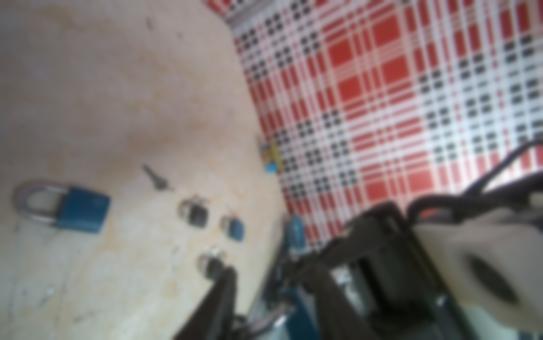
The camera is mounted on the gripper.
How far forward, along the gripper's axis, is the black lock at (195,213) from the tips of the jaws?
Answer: approximately 197mm
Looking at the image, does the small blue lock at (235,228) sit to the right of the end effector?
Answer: no
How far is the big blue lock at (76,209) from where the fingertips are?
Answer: approximately 215mm
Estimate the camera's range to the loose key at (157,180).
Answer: approximately 283mm
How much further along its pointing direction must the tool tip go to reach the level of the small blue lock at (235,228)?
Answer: approximately 247mm
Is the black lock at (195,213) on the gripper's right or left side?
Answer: left
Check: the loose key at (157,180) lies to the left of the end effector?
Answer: yes
